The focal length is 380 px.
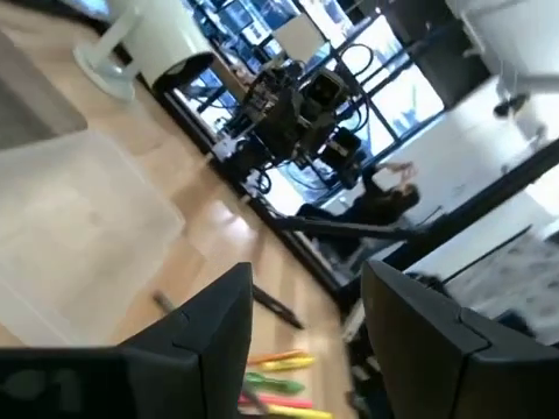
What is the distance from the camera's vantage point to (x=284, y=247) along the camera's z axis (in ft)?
2.567

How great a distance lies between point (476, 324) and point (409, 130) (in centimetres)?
428.5

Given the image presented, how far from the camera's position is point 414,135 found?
404.7cm

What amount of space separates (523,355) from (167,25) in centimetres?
56.3

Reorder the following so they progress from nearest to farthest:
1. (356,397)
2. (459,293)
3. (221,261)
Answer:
(221,261) → (356,397) → (459,293)

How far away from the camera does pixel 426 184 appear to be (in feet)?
13.398

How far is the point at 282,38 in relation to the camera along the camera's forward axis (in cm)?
242.8

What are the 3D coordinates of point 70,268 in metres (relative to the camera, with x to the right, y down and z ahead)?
(-0.158, 0.045, 0.283)

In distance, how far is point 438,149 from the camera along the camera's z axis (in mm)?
4033

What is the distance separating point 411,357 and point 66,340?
20.7cm

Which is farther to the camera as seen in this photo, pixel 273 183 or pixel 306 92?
pixel 273 183

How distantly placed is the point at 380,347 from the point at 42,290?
244mm

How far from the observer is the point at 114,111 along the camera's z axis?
52.7 cm

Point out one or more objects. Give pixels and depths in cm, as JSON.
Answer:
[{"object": "box", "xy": [29, 232], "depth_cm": 27.1}]

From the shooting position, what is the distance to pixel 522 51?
3.578 metres

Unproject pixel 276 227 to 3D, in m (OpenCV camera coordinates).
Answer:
(-0.006, 0.038, 0.787)

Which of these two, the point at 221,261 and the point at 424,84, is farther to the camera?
the point at 424,84

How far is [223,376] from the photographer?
0.069 m
